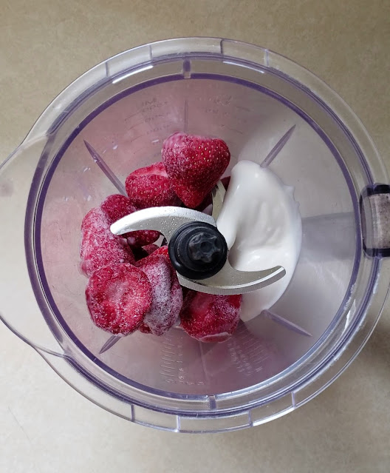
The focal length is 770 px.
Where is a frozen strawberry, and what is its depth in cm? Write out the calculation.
Pixel: (162, 294)
Edges: (157, 250), (164, 332)
Span in the image = √((164 − 157)² + (332 − 250)²) = 82 px
Real span ≈ 4.1 cm
Depth = focal length × real span / span in the image = 770 × 4.1 / 82 = 38.5 cm
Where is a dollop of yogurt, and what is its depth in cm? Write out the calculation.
Pixel: (261, 230)
Edges: (255, 163), (267, 307)
Span in the image = √((267 − 255)² + (307 − 163)²) = 144 px
Real span ≈ 7.6 cm
Depth = focal length × real span / span in the image = 770 × 7.6 / 144 = 40.6 cm
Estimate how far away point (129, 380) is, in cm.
39.3
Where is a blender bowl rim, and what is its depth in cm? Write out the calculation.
Pixel: (70, 139)
Edges: (88, 115), (292, 388)
Span in the image = √((292 − 88)² + (388 − 115)²) = 341 px
Real span ≈ 16.8 cm
Depth = focal length × real span / span in the image = 770 × 16.8 / 341 = 37.9 cm
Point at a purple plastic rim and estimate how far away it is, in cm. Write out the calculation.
Pixel: (43, 188)
Edges: (28, 250), (356, 215)
Span in the image = √((356 − 28)² + (250 − 215)²) = 330 px
Real span ≈ 16.4 cm
Depth = focal length × real span / span in the image = 770 × 16.4 / 330 = 38.3 cm
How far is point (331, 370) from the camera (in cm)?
39.3
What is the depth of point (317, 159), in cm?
39.8
